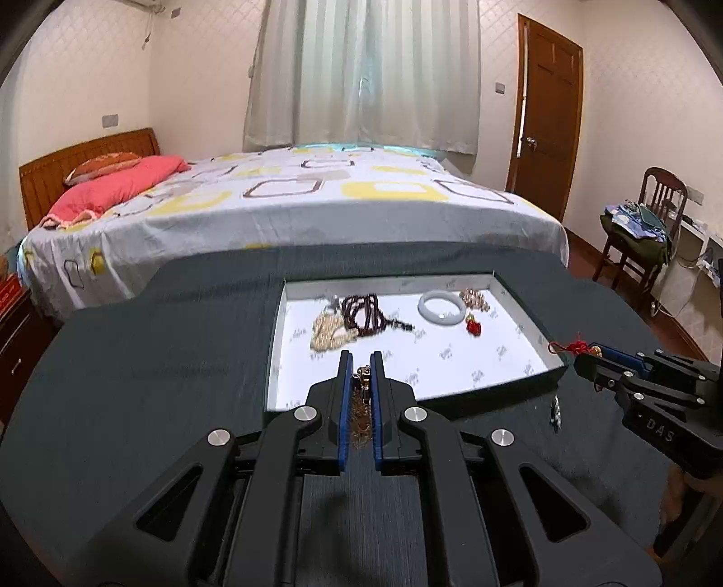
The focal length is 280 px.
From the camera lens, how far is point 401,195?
0.626 metres

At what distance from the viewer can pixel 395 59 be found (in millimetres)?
1386

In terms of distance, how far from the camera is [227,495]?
45 millimetres

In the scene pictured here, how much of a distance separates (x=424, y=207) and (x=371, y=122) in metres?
1.440

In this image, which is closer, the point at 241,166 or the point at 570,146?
the point at 241,166

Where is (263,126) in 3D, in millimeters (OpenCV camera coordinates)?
(-685, -1147, 1597)

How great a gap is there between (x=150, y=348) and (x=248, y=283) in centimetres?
20.2

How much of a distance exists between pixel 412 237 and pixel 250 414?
50.2 centimetres

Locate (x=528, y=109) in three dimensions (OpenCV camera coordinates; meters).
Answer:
(1.359, -1.487, 1.609)

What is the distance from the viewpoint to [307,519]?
0.160m

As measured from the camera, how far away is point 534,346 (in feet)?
1.041

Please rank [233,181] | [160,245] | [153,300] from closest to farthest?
[153,300] → [160,245] → [233,181]

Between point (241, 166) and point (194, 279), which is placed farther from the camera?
point (241, 166)

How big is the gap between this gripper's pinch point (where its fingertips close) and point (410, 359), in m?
0.192

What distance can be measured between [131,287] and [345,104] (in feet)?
5.453

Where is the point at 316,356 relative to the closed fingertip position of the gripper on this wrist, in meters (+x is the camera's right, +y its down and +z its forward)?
(-0.052, 0.039, 0.179)

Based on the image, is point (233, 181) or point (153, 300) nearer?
point (153, 300)

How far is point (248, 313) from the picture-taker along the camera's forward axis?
0.372 m

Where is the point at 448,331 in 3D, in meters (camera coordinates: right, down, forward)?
(0.112, 0.052, 0.350)

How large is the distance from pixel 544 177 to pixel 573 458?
257.9 centimetres

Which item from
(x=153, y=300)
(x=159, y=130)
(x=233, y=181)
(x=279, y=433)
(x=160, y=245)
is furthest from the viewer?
(x=159, y=130)

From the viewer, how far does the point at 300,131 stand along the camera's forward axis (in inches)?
64.37

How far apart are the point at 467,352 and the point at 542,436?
140mm

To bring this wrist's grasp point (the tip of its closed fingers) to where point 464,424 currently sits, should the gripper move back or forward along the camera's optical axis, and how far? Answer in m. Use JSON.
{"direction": "forward", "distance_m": 0.107}

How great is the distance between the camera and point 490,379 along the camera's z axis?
28.1cm

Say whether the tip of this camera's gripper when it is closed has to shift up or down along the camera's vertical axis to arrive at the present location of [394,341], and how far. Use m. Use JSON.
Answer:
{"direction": "down", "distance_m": 0.026}

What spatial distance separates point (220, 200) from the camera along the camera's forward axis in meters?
0.655
